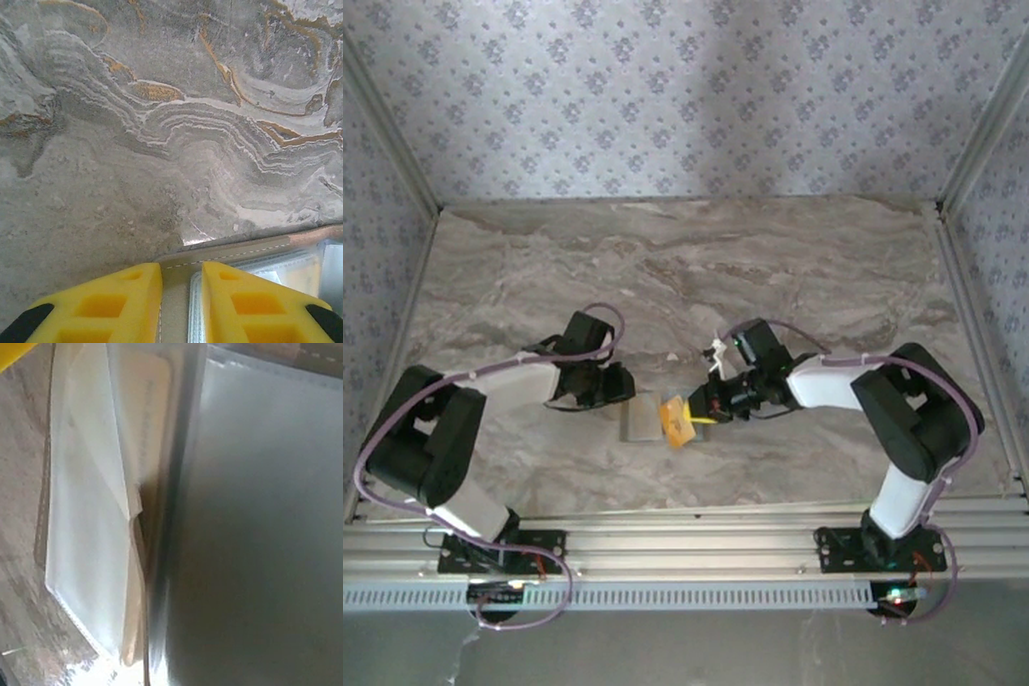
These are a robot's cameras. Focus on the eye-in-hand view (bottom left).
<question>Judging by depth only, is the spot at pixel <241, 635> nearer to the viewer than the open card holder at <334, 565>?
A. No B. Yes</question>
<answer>A</answer>
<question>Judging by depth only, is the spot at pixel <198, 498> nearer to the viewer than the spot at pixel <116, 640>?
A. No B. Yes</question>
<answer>B</answer>
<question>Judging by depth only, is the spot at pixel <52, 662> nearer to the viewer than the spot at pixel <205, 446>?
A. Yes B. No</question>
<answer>B</answer>
